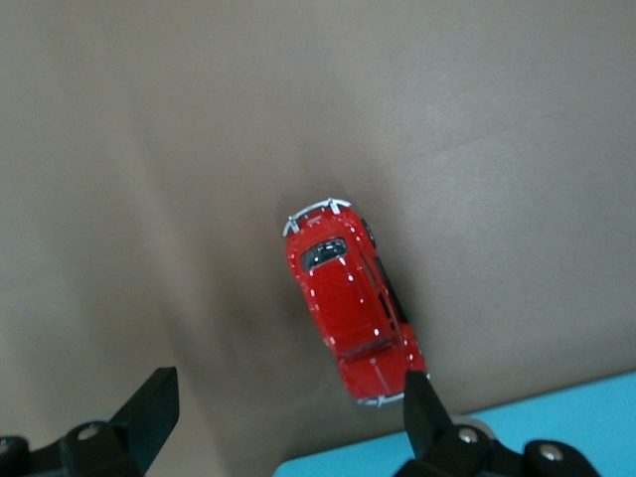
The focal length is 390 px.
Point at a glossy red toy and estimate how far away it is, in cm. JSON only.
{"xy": [334, 262], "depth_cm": 18.3}
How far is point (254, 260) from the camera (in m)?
0.223
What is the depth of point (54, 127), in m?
0.232
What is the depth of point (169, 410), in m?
0.142
